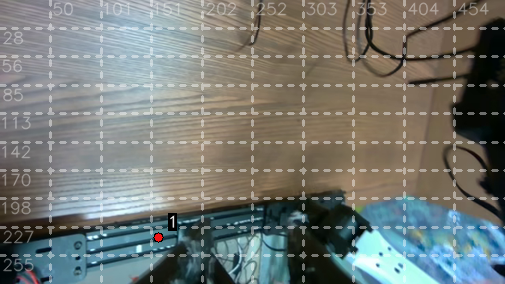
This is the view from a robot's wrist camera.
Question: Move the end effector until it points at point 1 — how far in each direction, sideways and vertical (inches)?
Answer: 6.0 inches left and 9.6 inches down should do it.

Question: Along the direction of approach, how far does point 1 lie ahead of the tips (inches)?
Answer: 9.0 inches along the approach axis.

